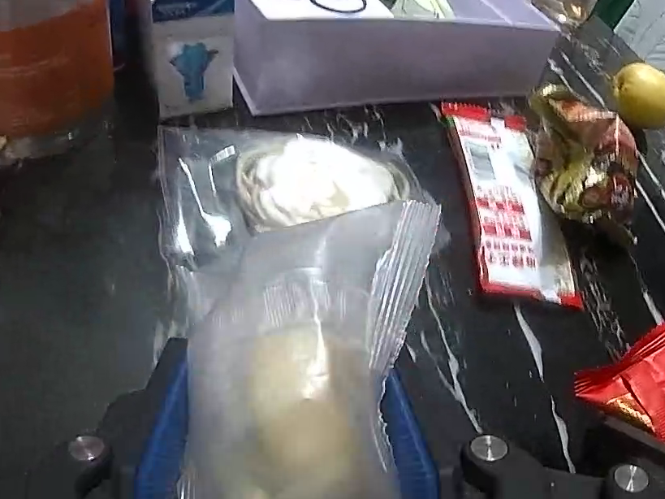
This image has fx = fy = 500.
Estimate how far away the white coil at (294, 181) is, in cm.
23.3
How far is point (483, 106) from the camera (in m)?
0.310
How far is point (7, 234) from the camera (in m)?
0.195
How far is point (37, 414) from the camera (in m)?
0.149
